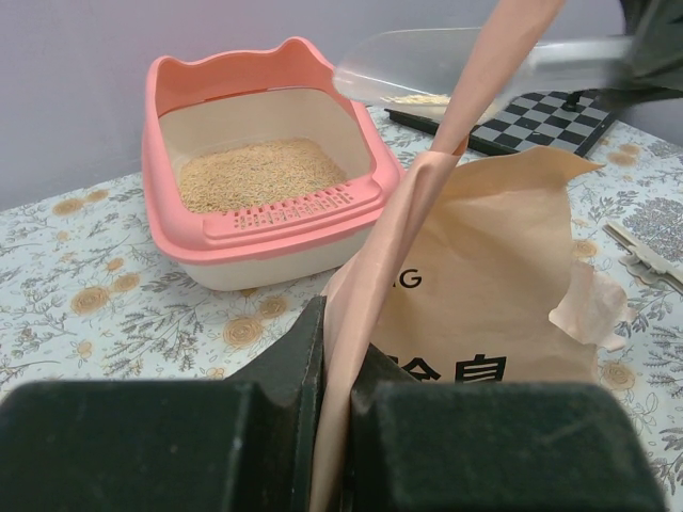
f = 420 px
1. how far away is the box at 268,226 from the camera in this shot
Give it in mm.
It's about 393 millimeters away.
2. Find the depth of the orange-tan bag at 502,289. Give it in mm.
It's 138 millimeters away.
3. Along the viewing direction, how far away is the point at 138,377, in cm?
The depth is 38.8 centimeters.
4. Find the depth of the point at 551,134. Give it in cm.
Its depth is about 64.6 centimeters.
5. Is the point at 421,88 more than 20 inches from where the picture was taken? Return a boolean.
False
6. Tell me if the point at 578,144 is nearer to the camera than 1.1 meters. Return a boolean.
True
